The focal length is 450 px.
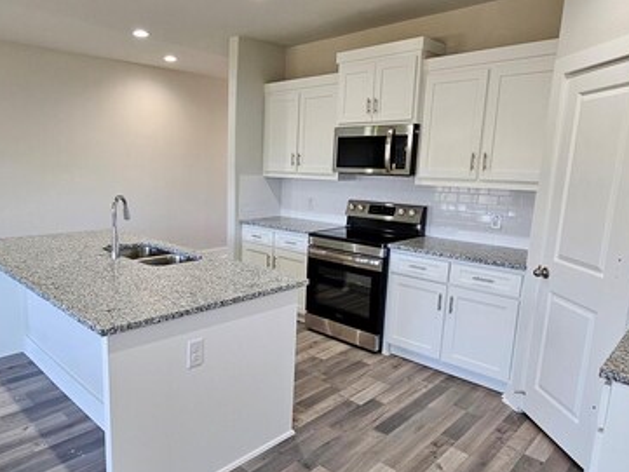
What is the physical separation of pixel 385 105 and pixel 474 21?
2.72 ft

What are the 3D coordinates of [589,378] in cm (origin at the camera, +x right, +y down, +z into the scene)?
(129, 69, 248)

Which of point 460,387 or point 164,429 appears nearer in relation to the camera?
point 164,429

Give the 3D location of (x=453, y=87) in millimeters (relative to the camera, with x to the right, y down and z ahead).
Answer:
(925, -1035, 3407)

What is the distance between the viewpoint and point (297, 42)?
4501 mm

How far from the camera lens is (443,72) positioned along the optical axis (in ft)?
11.3

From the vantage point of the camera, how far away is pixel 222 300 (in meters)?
1.94

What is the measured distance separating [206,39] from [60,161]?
86.6 inches

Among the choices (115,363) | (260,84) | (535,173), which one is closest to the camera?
(115,363)

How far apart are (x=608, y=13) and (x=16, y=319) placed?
403 centimetres

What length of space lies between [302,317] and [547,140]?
2333 mm

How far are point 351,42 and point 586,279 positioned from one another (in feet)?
9.15

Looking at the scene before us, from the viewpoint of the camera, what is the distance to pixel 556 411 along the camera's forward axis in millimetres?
2713

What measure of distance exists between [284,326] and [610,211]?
1.60 m

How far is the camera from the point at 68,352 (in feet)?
8.61

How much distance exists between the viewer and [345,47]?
4254mm

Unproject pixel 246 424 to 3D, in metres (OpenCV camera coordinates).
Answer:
(-0.36, 0.95, 2.26)

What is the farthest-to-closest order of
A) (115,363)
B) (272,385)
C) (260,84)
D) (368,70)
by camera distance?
(260,84), (368,70), (272,385), (115,363)

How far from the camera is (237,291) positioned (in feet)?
6.78

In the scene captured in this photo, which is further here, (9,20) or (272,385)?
(9,20)

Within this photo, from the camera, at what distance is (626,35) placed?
2.29 m

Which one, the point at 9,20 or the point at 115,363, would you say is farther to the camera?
the point at 9,20

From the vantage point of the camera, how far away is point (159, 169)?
5.87 meters
